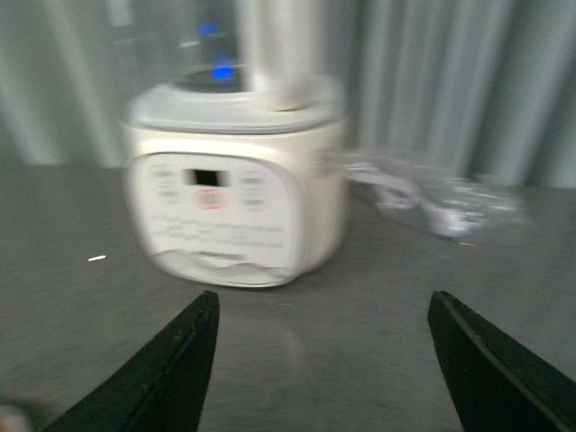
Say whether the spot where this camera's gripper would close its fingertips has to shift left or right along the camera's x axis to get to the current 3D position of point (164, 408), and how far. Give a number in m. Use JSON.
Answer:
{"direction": "left", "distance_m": 0.031}

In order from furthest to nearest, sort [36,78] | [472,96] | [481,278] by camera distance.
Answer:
[36,78] → [472,96] → [481,278]

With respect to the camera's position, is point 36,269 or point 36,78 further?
point 36,78

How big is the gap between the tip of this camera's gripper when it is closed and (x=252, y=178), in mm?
179

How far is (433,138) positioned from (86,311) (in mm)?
488

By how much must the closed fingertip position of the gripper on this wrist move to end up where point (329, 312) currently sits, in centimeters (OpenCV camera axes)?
(3.0, 6.3, 23.1)

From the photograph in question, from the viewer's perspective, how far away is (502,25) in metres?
0.431

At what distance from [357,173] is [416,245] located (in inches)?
5.81

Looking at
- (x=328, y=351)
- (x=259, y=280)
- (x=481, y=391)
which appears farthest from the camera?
(x=259, y=280)

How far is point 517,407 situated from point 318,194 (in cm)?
23.5

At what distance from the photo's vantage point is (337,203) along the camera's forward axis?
32.9 cm

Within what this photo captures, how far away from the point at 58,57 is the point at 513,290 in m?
0.675

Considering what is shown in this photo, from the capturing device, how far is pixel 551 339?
0.970ft

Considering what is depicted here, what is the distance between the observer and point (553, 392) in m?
0.063

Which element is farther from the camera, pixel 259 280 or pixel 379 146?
pixel 379 146

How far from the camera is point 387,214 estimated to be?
460mm

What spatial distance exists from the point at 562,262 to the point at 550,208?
0.376ft

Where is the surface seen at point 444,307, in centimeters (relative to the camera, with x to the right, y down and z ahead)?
(4.0, 2.2, 9.2)

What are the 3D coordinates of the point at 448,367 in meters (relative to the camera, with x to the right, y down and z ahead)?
(0.040, 0.037, 0.089)

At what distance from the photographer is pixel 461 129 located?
50.7 cm

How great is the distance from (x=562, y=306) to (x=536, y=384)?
33.5cm

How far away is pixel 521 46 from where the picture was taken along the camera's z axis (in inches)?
18.02

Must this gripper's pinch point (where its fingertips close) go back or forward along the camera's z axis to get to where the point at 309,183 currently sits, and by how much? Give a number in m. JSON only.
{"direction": "forward", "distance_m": 0.181}

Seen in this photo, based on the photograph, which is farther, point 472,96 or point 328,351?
point 472,96

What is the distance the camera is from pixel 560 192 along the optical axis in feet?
1.606

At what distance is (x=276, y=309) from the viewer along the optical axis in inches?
13.30

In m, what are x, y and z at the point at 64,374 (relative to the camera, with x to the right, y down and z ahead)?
(-0.185, 0.127, 0.292)
